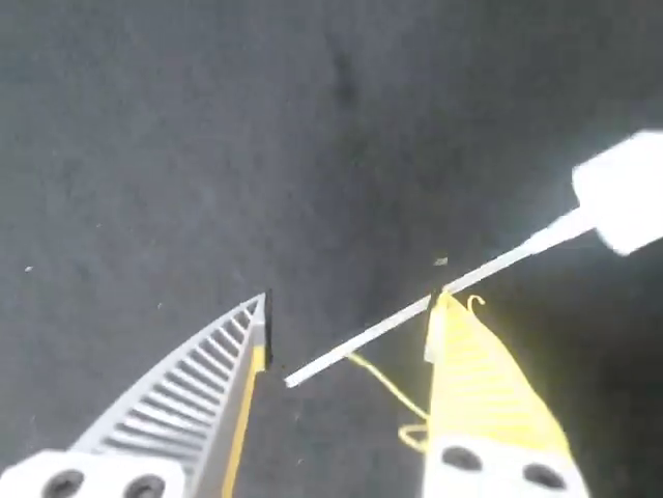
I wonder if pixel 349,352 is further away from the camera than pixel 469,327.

yes

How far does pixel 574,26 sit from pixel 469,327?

About 8.3 centimetres, straight-line.

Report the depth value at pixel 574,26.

About 12.3 centimetres.

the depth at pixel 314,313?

Maybe 14.4 centimetres.

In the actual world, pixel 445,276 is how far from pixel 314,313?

~4.1 centimetres

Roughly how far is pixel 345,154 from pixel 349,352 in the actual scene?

Somewhere around 5.9 centimetres.

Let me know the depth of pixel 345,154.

It's roughly 14.1 centimetres from the lens.

